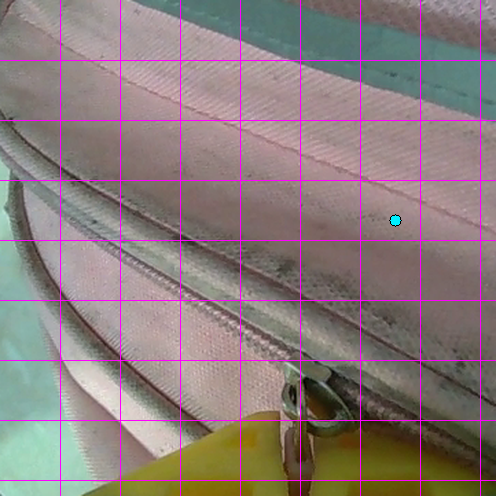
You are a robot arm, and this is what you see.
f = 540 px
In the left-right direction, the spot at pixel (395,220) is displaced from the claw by 0.018 m right.
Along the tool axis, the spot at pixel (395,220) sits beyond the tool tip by 0.013 m.
